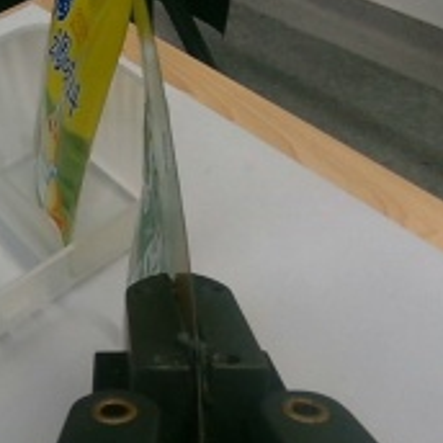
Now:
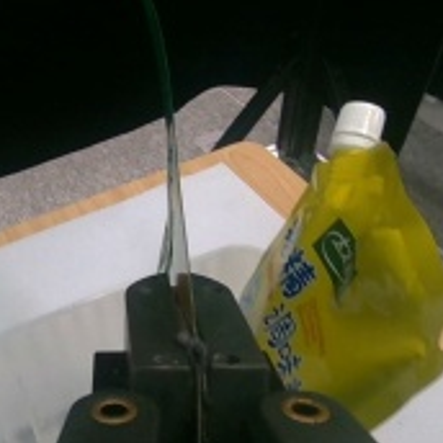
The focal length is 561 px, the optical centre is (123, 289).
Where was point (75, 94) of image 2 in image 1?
out of view
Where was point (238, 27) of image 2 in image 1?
out of view
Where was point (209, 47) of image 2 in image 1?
out of view
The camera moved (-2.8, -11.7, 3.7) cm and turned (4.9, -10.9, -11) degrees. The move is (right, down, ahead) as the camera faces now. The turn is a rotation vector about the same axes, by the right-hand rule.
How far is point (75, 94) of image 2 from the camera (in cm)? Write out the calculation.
Same point in image 1: out of view, so can't triangulate
Depth by eye ≈ 134.0 cm
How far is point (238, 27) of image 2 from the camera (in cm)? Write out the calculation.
Same point in image 1: out of view, so can't triangulate
Depth by eye ≈ 140.5 cm
